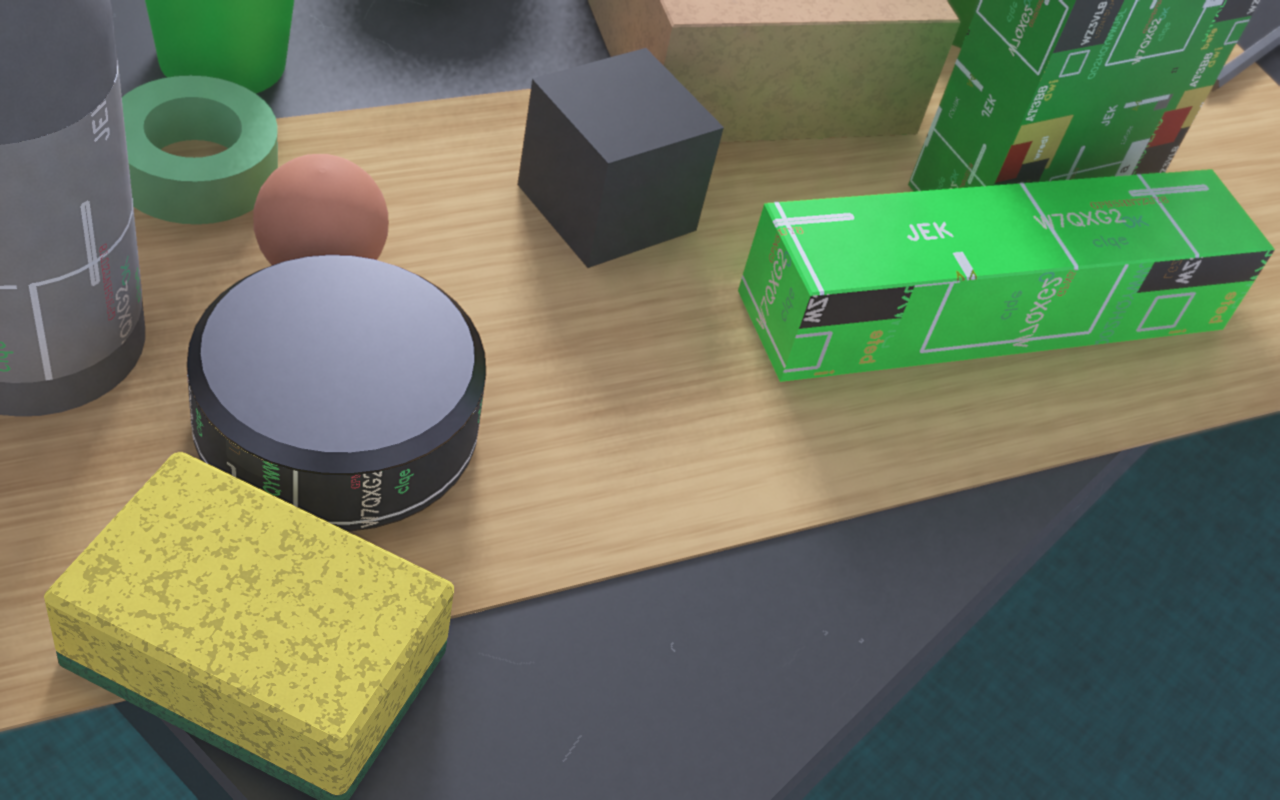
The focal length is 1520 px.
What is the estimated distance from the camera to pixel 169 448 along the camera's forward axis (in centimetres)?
44.6

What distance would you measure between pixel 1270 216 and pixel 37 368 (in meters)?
0.47

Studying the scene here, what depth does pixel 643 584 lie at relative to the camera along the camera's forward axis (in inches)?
17.50

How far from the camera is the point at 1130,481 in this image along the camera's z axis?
1741 mm

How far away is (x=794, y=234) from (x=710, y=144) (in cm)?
4.9

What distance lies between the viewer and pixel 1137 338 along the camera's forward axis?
1.801ft

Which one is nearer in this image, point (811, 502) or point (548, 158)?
point (811, 502)

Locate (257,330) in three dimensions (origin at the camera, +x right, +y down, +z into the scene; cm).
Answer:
(-11.0, -2.0, 43.6)

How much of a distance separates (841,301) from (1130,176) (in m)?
0.14

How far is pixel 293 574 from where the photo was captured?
38.7 centimetres

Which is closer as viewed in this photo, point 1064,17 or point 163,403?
point 163,403

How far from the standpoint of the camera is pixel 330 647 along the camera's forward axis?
37.5cm

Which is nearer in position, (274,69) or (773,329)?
(773,329)

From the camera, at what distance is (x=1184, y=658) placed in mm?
1585

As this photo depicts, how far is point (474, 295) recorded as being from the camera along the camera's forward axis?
50.9cm

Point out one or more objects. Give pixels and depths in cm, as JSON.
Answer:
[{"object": "can", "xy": [338, 388], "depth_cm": 42.6}, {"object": "ball", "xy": [320, 211], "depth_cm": 46.8}]

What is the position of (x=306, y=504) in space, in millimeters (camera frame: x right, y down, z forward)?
(-93, 29, 422)

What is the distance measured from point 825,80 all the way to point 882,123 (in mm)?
38
